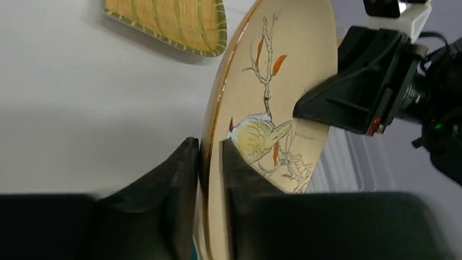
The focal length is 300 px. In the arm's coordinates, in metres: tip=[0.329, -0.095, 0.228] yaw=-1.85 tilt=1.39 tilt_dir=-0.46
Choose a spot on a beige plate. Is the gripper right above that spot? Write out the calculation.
Beige plate: pixel (282, 49)
Spot straight below the gripper: (63, 190)
Error right in the picture ≈ 0.063 m
Error up in the picture ≈ 0.082 m
Picture right, in the arm's axes = (cos(yaw), sin(yaw)) = (cos(-1.85), sin(-1.85)) = (-0.276, -0.961)
Picture up, in the arm's axes = (-sin(yaw), cos(yaw)) = (0.961, -0.276)
Move = error right × picture right + error up × picture up = 0.063 × (-0.276, -0.961) + 0.082 × (0.961, -0.276) = (0.061, -0.083) m
New position = tip + move = (0.329, -0.095) + (0.061, -0.083) = (0.390, -0.178) m
Length of the move = √(0.061² + (-0.083)²) = 0.103 m
Lined up (within 0.02 m)? 0.103 ≥ 0.02, so no
